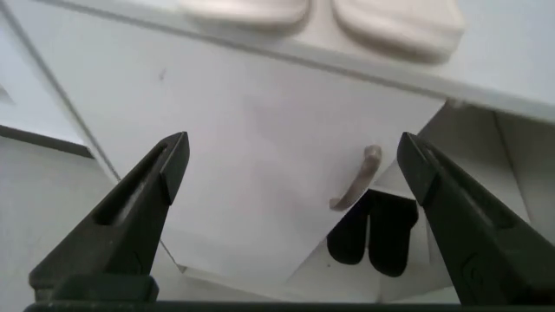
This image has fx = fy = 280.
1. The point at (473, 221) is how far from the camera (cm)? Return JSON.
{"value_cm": 7.7}
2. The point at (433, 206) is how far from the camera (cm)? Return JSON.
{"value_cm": 9.9}
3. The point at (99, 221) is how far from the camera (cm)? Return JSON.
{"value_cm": 7.4}
